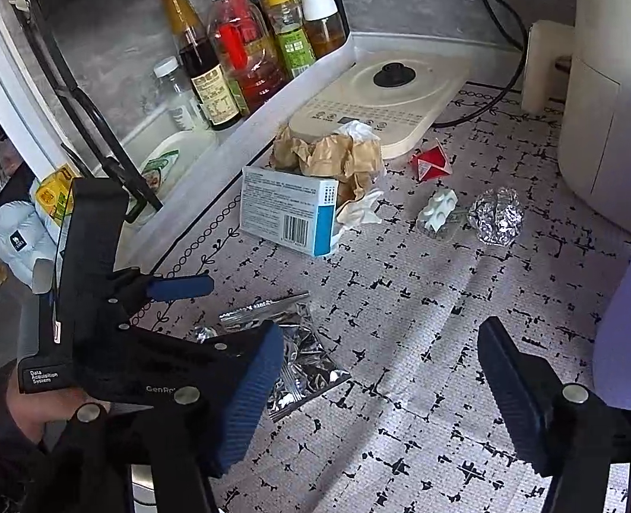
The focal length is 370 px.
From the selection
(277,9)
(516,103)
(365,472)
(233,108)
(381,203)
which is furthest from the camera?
(233,108)

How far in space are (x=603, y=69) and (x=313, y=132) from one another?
0.310 meters

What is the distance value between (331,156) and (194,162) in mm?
247

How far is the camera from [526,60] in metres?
0.284

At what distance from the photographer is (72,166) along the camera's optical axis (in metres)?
0.433

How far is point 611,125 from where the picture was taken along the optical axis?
0.184 meters

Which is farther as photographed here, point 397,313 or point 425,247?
point 425,247

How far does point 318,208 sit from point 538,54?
263 millimetres

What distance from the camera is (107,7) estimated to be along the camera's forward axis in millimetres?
389

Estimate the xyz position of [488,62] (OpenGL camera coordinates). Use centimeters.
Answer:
(22.5, 26.0, -39.8)

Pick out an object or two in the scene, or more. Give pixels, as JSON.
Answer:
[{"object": "black dish rack", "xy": [44, 44]}]

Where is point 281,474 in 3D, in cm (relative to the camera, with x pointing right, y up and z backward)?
(-3.1, -15.5, -22.7)

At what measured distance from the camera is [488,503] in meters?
0.171

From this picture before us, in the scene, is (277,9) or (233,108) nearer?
(277,9)

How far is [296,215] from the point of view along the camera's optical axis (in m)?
0.305

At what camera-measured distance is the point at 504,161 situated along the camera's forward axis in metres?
0.325

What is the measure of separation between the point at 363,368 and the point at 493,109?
0.340 m

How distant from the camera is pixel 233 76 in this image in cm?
45.8
